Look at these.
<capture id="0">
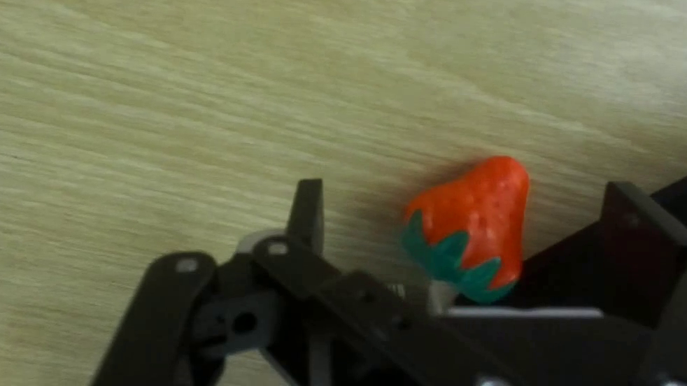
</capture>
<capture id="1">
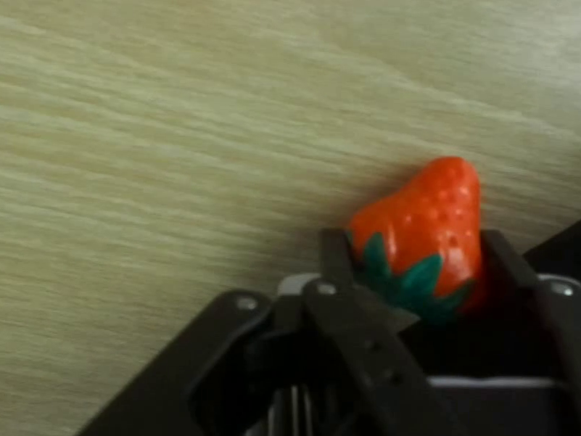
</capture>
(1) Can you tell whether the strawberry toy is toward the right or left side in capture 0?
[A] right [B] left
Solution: [A] right
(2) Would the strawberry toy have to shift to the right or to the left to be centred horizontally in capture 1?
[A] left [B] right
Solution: [A] left
